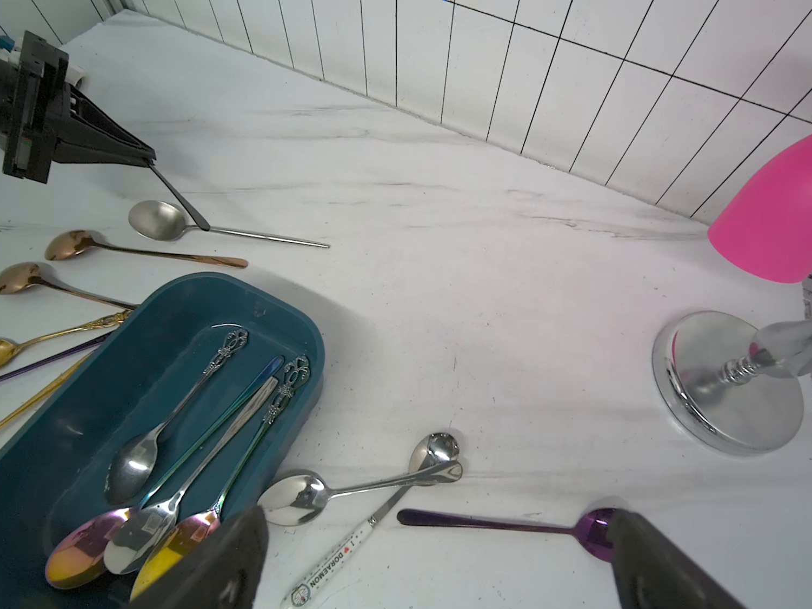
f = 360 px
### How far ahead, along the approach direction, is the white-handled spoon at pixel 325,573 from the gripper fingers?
11.1 cm

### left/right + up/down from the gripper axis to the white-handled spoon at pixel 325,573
Left 8.9 cm / down 20.2 cm

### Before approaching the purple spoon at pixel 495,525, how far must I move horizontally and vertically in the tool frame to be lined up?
Right 4.8 cm / down 19.6 cm

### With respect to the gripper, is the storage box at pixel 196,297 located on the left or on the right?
Left

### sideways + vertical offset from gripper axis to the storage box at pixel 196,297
Left 23.0 cm / down 4.3 cm

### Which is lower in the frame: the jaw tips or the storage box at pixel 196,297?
The jaw tips

